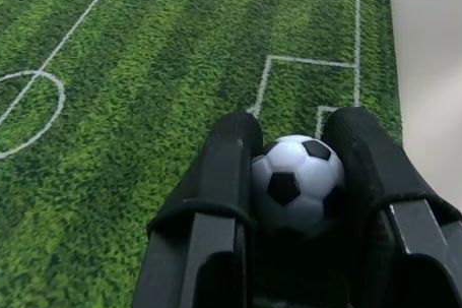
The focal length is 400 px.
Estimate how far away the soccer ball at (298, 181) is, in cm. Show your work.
Actual size ≈ 2.0 cm
Edges: (298, 135), (298, 239)
Apparent size = 239 - 135 = 104 px
Distance = focal length × actual size / apparent size = 400 × 2.0 / 104 = 7.7 cm
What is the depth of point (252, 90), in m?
0.130
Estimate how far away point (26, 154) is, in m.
0.111
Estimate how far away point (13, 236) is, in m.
0.094
